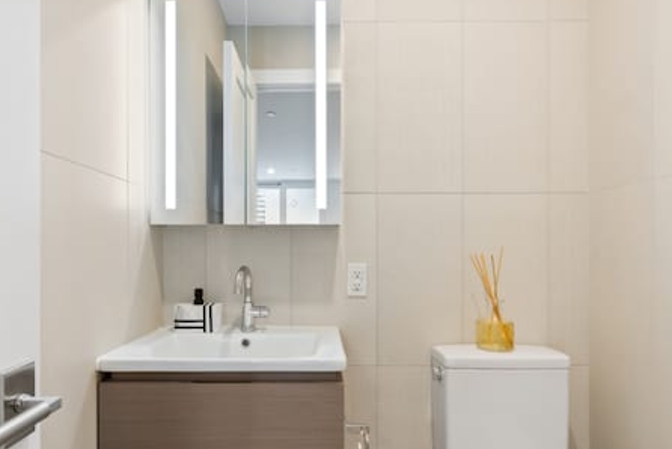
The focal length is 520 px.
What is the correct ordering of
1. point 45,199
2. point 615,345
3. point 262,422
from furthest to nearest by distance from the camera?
point 615,345 → point 262,422 → point 45,199

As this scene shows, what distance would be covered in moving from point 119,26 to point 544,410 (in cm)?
157

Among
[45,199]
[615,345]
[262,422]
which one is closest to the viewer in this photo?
[45,199]

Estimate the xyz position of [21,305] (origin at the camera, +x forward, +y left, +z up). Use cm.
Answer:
(54, 33, -8)

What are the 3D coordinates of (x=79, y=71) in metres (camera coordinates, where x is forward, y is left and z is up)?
(1.13, 0.54, 0.32)

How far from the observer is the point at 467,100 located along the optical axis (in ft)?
5.66

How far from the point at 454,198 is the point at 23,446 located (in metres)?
1.42

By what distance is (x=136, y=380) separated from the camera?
122 centimetres

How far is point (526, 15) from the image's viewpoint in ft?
5.71

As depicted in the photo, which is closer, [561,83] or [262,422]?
[262,422]

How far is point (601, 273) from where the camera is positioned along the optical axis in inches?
63.7

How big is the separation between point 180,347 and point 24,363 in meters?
1.03

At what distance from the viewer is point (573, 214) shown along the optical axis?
5.61 feet

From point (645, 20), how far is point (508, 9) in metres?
0.44

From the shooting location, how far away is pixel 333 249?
1.72 meters

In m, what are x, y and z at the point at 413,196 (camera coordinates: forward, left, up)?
(1.71, -0.26, 0.09)

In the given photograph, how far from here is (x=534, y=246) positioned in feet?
5.60

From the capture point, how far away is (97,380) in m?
1.21

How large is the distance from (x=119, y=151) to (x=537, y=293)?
53.0 inches

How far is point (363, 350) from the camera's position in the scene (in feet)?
5.53

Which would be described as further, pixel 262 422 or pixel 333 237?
pixel 333 237

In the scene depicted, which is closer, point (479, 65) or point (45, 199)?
point (45, 199)

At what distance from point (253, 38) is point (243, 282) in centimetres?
77
